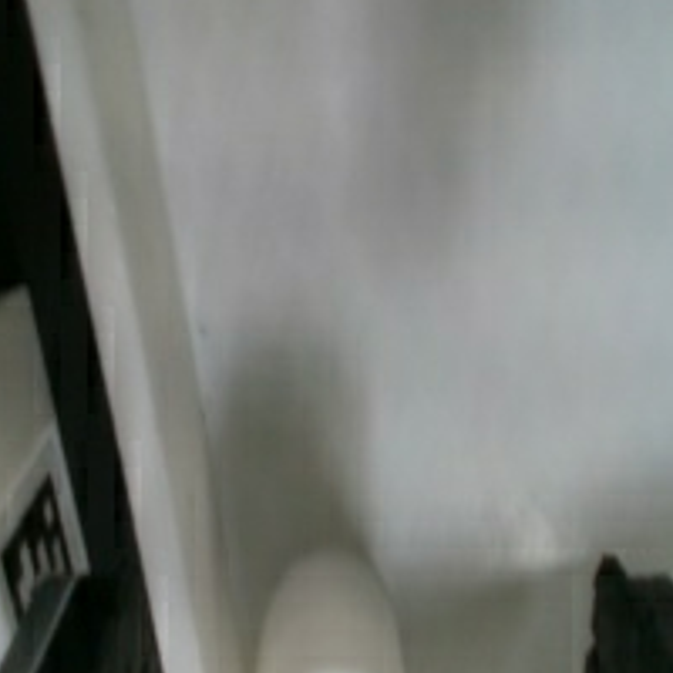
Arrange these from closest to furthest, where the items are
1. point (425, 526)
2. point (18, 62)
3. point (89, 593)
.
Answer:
1. point (89, 593)
2. point (18, 62)
3. point (425, 526)

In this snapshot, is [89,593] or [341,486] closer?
[89,593]

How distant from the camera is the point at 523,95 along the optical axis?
11.2 centimetres

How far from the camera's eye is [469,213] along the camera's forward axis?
116mm

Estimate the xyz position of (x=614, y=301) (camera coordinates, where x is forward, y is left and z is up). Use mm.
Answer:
(121, -63, 5)

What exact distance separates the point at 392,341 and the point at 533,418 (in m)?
0.035

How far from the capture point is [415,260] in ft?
0.382

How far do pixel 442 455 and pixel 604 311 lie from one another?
41mm

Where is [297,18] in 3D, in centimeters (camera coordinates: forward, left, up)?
(10.7, 0.8, 3.6)

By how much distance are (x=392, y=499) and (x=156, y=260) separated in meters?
0.061

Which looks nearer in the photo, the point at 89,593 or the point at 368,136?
the point at 89,593

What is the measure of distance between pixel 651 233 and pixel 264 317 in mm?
87

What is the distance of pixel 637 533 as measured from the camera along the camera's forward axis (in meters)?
0.130

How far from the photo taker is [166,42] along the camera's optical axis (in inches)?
4.21

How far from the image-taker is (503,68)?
11.1 centimetres

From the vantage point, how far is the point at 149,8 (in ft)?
0.347

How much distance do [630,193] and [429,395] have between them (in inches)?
1.98

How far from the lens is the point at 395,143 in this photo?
11.2 cm

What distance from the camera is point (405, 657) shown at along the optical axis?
0.132 meters

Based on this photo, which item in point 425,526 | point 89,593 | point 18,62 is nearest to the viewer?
point 89,593

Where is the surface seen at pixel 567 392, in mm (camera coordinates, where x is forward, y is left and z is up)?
(123, -53, -7)

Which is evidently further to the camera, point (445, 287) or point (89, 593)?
point (445, 287)
